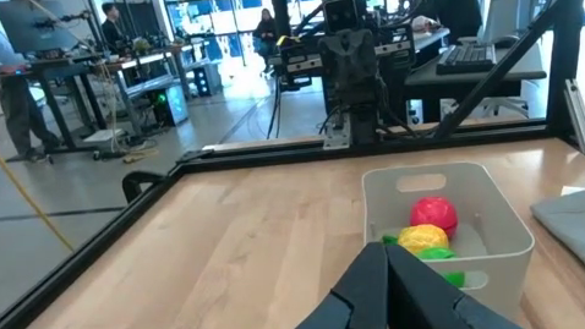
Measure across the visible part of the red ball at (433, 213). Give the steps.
Real span ≈ 5.2 cm
Opposite edges: (413, 206), (456, 221)
Apparent span = √((456 - 413)² + (221 - 206)²) = 46 px
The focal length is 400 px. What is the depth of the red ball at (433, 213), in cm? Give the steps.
Depth = focal length · real span / apparent span = 400 · 5.2 / 46 = 45.2 cm
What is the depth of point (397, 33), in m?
0.542
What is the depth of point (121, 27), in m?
4.015
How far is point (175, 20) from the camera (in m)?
4.448
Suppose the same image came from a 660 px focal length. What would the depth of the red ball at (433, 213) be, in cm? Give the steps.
Depth = focal length · real span / apparent span = 660 · 5.2 / 46 = 74.6 cm
